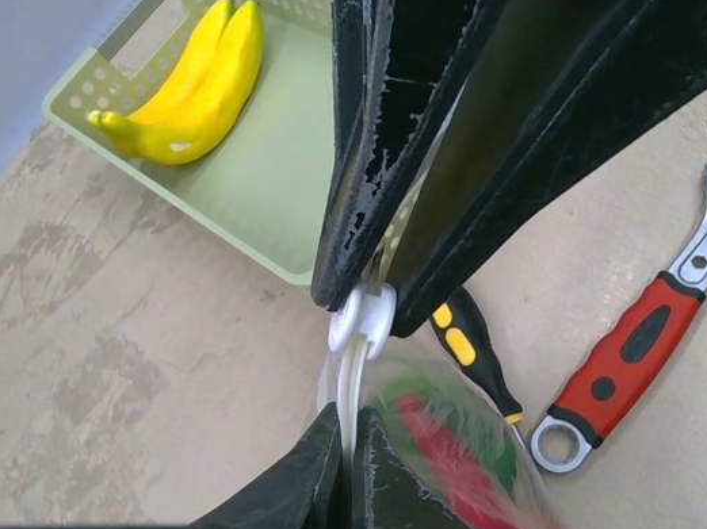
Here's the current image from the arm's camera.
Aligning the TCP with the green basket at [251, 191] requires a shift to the left.
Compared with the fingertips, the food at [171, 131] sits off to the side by 15.5 centimeters to the left.
